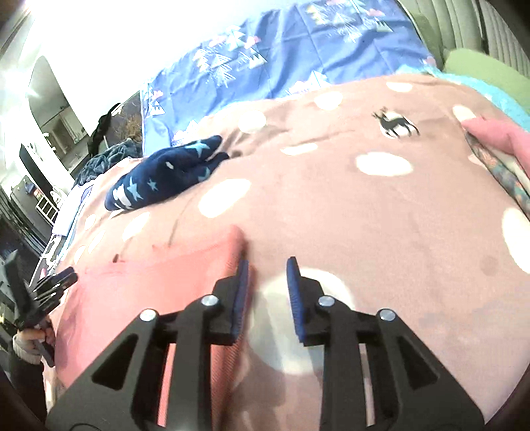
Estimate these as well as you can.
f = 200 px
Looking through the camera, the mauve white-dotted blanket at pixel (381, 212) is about 14.8 cm away.
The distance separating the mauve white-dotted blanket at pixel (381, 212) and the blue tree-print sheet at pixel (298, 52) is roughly 83.6 cm.
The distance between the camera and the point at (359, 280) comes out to 11.8 cm.
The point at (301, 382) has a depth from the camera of 8.7 cm.
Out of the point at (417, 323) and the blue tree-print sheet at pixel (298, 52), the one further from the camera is the blue tree-print sheet at pixel (298, 52).
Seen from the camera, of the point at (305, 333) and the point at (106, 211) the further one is the point at (106, 211).
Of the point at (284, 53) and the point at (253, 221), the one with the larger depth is the point at (284, 53).
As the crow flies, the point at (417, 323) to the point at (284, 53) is 93.9 cm.
